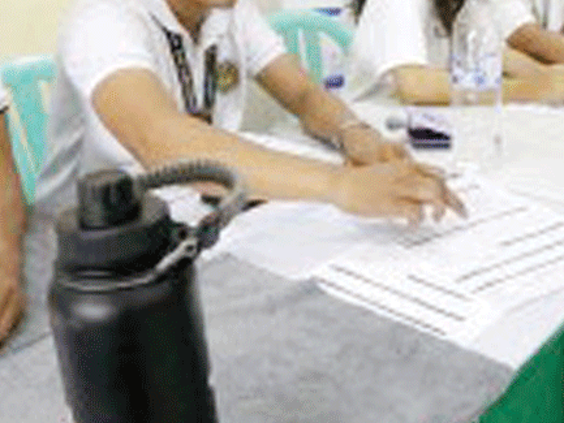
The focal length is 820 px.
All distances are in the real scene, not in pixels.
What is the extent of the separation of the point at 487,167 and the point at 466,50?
2.53 feet

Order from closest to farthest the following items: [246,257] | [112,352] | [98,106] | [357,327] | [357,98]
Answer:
[112,352] < [357,327] < [246,257] < [98,106] < [357,98]

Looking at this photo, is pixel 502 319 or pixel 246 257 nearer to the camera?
pixel 502 319

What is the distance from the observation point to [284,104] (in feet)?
6.09

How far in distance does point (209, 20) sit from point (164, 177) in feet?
3.93

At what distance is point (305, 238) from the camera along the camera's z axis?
1102 millimetres

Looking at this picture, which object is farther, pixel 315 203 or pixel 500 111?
pixel 500 111

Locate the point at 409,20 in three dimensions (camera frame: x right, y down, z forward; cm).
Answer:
(32, -49, 203)

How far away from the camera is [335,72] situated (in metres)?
2.62

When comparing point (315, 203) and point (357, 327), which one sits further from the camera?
point (315, 203)

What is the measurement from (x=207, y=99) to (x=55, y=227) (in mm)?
1289

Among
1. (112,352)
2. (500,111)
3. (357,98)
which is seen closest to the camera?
(112,352)

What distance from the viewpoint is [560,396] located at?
2.91ft

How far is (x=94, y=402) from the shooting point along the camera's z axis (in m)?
0.51

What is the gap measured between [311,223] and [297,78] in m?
0.74

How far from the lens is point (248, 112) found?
2466 millimetres

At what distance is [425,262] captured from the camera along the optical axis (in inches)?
39.5

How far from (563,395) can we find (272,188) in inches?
19.1

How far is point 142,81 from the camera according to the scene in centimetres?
138

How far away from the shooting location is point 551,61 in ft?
7.74

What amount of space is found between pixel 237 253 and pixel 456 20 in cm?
145

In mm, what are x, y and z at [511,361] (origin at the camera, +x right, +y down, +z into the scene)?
(221, 142, 790)

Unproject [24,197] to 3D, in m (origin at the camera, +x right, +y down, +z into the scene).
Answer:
(-0.38, -0.03, 1.28)
